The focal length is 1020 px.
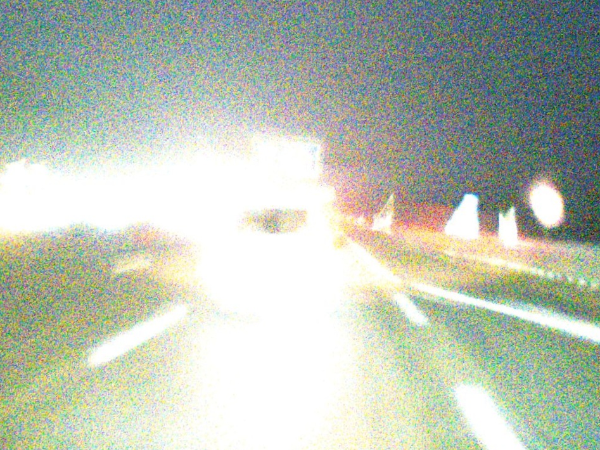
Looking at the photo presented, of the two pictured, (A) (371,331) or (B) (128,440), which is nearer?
(B) (128,440)

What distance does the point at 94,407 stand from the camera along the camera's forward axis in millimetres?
8385

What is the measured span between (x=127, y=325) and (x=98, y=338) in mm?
1340

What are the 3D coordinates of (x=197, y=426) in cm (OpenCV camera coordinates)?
(-74, 140, 752)

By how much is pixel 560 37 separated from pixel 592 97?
196 centimetres

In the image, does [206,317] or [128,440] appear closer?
[128,440]

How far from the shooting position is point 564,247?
30420mm

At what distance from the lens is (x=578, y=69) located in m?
30.1

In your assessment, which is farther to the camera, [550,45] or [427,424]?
[550,45]

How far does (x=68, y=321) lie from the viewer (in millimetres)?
14907

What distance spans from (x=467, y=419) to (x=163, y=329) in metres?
7.16

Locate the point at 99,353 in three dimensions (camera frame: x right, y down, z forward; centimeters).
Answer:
(-216, 133, 1129)

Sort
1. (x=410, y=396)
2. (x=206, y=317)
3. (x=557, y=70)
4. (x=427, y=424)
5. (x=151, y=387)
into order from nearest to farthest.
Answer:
(x=427, y=424)
(x=410, y=396)
(x=151, y=387)
(x=206, y=317)
(x=557, y=70)

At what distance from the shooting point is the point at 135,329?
512 inches

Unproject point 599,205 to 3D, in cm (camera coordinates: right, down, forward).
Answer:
(899, -57, 3020)

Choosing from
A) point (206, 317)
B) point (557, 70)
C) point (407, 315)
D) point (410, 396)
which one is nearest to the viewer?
point (410, 396)

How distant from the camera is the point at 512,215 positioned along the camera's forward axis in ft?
101

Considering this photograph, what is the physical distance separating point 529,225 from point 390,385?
22135 millimetres

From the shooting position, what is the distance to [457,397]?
28.8 ft

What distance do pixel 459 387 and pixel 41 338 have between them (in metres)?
5.72

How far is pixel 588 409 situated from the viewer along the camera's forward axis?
27.1 feet

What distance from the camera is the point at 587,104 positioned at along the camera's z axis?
30.1 metres

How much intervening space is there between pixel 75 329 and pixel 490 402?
266 inches
